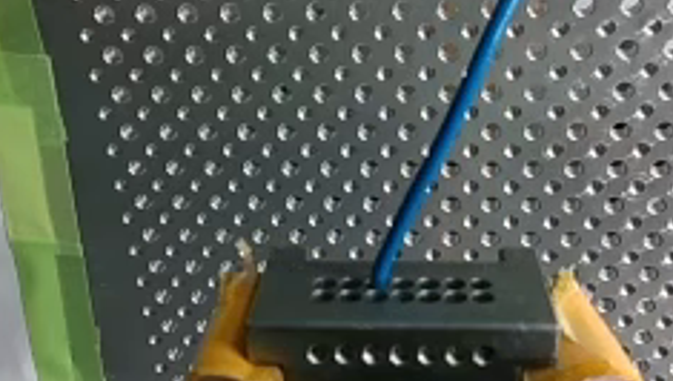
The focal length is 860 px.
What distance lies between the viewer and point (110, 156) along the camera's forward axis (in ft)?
1.466

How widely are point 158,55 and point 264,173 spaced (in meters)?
0.077

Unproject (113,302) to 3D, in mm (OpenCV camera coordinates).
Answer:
(-125, 63, 493)

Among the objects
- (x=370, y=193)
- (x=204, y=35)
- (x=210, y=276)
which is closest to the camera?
(x=204, y=35)

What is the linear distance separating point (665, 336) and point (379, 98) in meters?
0.201

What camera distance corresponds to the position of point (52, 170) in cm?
45.6

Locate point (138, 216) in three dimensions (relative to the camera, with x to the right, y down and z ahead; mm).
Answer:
(-104, 14, 462)

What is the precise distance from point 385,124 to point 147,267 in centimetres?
15.9

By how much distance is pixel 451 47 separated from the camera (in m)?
0.394

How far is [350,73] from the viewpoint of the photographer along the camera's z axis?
40.6 cm

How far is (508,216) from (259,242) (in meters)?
0.131

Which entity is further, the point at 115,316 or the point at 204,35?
the point at 115,316

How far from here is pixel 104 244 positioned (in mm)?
474

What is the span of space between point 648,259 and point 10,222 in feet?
1.105

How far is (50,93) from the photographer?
17.11 inches

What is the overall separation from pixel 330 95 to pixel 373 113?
0.022m

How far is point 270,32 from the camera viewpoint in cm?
40.1

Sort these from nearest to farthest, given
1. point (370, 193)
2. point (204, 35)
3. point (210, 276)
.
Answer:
point (204, 35)
point (370, 193)
point (210, 276)

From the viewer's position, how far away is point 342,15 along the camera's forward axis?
1.286 ft

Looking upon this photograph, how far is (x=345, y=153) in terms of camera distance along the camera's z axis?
428 millimetres

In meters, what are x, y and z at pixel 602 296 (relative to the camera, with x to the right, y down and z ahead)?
(0.139, 0.055, 0.444)

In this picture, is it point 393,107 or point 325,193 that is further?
point 325,193
